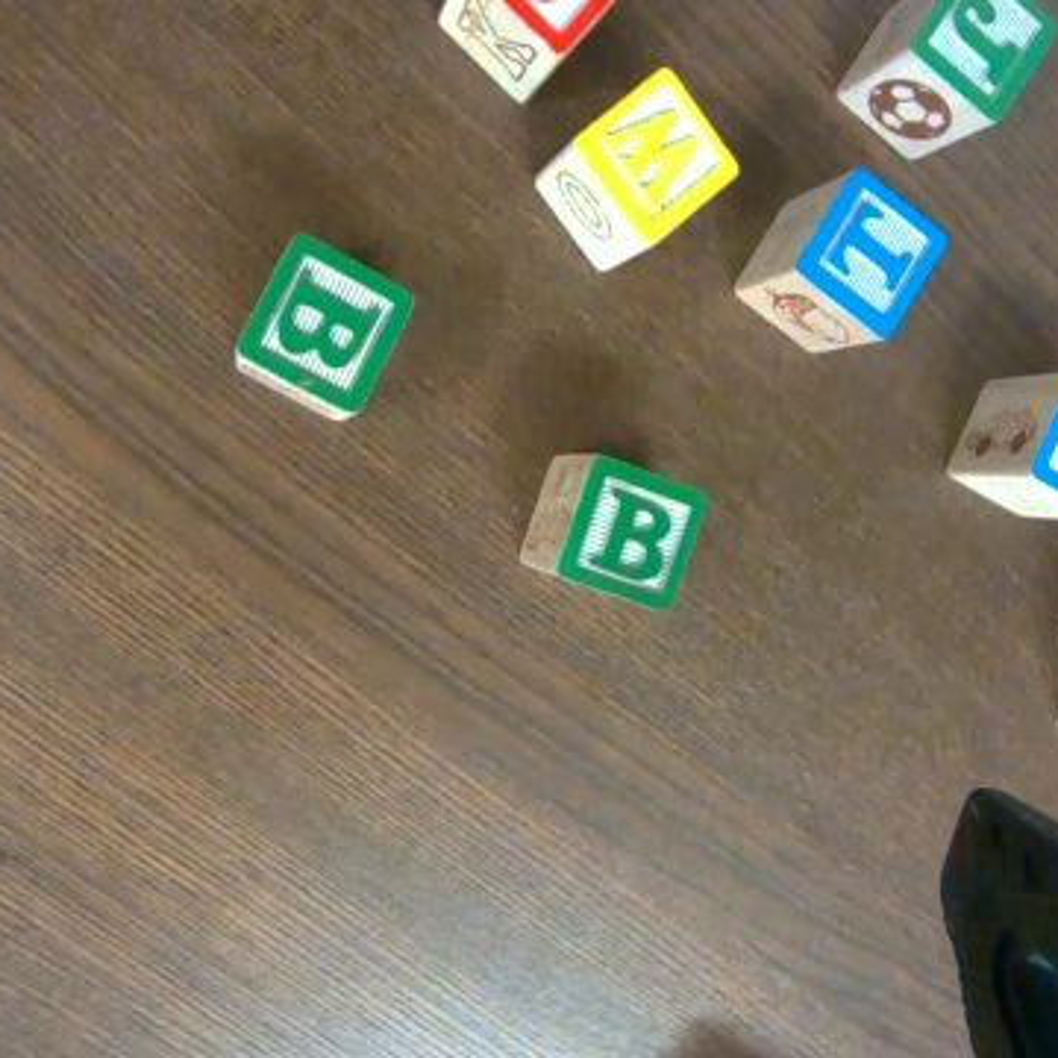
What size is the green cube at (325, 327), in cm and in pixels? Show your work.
Real size ≈ 3.2 cm
Edge pixels: (291, 394), (358, 263)
Apparent size = √((358 − 291)² + (394 − 263)²) = 147 px
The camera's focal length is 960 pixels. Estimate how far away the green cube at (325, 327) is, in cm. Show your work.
Depth = focal length × real size / apparent size = 960 × 3.2 / 147 = 20.9 cm
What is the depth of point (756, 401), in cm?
25.7
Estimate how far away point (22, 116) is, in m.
0.22
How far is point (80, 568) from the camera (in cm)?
23.0
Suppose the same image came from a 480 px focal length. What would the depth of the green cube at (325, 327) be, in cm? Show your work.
Depth = focal length × real size / apparent size = 480 × 3.2 / 147 = 10.4 cm
